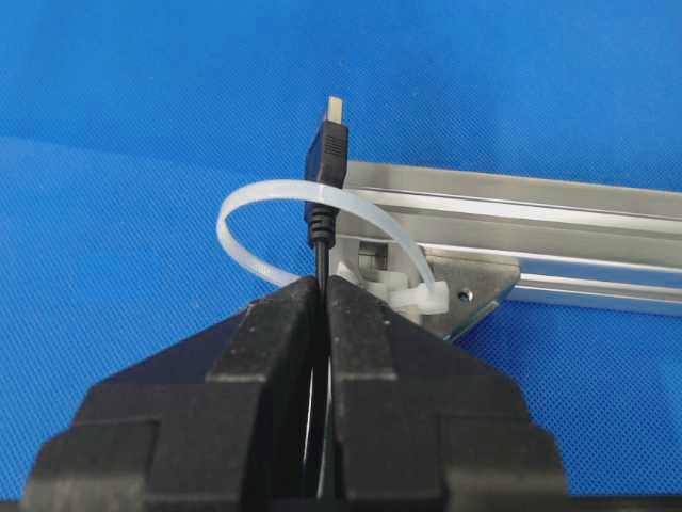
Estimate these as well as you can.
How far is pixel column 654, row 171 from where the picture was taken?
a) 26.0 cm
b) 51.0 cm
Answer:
a)
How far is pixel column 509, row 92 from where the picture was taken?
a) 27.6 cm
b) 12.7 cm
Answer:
a)
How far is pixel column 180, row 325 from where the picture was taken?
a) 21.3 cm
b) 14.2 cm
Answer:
a)
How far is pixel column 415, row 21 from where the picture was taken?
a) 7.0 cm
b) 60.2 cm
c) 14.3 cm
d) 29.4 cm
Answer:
d)
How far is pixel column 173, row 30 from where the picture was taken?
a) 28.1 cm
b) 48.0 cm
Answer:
a)
